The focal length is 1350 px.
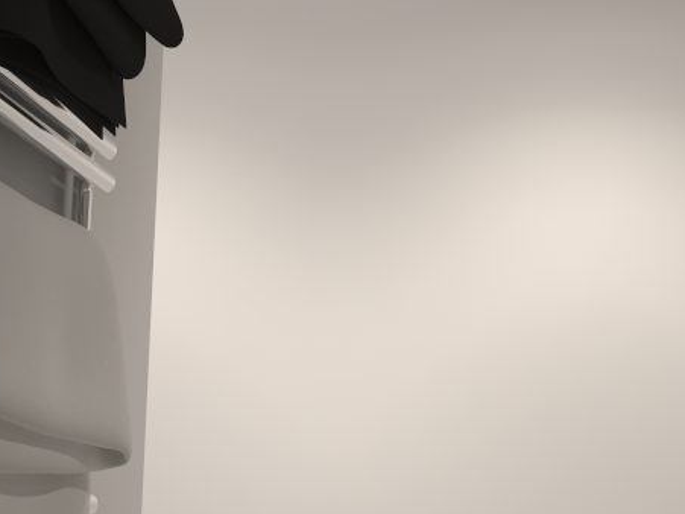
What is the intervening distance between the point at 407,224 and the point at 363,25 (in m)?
0.48

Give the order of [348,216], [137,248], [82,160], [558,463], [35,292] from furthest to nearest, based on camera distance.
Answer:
[348,216] → [558,463] → [137,248] → [82,160] → [35,292]

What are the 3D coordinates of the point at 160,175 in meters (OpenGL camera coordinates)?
(-0.41, 0.18, -3.10)

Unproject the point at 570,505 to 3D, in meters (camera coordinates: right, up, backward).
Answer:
(0.47, -0.52, -2.77)

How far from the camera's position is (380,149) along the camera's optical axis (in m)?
3.01

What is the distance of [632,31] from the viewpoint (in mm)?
2960

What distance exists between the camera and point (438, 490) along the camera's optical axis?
2830 mm

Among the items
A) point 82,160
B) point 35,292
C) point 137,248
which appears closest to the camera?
point 35,292

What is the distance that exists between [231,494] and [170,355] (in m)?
0.34

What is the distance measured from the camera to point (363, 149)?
3.02 m

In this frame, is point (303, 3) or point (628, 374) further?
point (303, 3)

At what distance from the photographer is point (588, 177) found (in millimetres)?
2911

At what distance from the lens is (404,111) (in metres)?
3.02

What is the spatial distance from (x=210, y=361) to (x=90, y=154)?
1611mm

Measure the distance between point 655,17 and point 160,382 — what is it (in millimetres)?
1360

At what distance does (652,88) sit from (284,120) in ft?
2.72

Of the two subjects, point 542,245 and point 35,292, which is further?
point 542,245

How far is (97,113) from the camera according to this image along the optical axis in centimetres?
128

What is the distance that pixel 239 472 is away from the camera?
2921mm

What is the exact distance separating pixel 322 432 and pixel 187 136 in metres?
0.75

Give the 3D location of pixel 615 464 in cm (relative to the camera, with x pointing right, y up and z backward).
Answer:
(57, -43, -277)

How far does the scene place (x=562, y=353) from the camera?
284cm

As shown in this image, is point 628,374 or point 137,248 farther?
point 628,374
